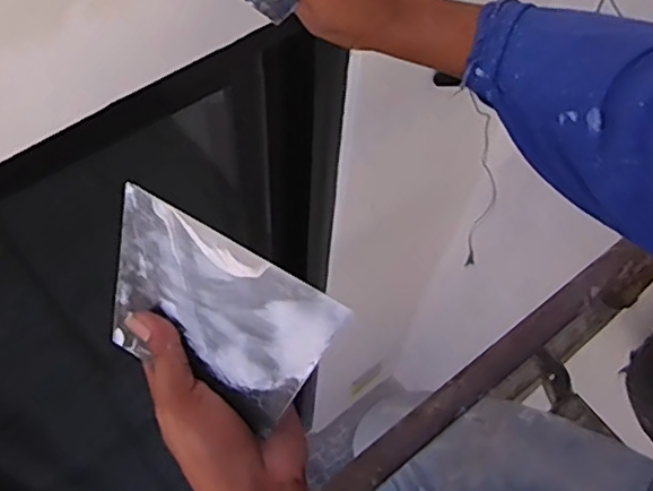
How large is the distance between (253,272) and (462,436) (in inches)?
14.18

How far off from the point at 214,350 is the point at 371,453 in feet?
0.507

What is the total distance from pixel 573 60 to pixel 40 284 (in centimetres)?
149.3

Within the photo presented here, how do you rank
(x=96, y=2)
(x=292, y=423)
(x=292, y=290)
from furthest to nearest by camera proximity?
1. (x=96, y=2)
2. (x=292, y=423)
3. (x=292, y=290)

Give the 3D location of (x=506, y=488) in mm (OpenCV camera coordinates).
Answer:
(155, 208, 576)

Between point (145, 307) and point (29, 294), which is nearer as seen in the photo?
point (145, 307)

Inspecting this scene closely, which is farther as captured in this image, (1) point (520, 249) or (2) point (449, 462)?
(1) point (520, 249)

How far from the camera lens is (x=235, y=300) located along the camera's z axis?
0.371 m

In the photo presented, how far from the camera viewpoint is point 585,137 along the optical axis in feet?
1.433

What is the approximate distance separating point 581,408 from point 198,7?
66.0cm

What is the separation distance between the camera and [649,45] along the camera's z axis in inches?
15.96

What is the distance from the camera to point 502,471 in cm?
58.9

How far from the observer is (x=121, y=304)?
0.408 m

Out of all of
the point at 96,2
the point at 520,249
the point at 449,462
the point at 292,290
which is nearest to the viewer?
the point at 292,290

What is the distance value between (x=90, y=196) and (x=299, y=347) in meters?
1.424

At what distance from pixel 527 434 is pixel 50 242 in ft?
4.354

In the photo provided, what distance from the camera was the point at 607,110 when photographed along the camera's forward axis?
0.418 m

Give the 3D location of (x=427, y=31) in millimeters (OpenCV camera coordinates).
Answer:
(81, -171, 537)

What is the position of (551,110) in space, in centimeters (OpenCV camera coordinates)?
(15.3, -9.2, 45.6)

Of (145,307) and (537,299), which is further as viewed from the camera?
(537,299)

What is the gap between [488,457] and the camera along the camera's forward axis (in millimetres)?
602

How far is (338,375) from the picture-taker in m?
2.277

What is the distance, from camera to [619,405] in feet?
4.499
